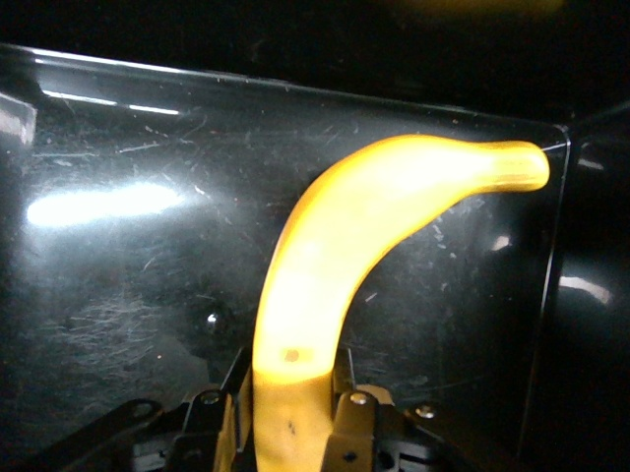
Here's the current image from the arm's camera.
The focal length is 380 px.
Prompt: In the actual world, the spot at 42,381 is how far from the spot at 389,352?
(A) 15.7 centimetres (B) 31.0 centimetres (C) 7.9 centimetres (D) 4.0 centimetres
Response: A

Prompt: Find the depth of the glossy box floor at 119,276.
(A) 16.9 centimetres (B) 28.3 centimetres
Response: A

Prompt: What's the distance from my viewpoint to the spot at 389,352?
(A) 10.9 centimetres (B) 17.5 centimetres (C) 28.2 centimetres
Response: B

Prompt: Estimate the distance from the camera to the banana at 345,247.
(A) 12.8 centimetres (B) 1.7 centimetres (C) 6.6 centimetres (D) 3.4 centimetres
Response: A

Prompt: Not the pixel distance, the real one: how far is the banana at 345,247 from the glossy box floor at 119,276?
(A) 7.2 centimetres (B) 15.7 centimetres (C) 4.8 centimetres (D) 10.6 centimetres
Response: D

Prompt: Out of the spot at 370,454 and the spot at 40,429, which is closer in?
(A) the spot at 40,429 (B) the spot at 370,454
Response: B

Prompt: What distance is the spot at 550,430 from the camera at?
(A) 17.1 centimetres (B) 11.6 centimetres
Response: A

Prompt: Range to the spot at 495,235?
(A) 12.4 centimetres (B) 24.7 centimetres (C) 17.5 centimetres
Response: C

